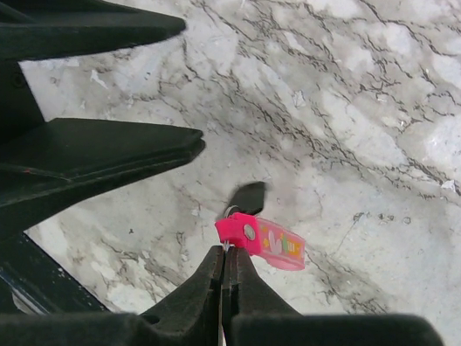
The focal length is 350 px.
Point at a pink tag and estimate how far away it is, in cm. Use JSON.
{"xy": [260, 236], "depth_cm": 15.8}
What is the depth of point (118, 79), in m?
0.264
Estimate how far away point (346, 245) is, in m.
0.274
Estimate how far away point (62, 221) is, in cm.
32.3
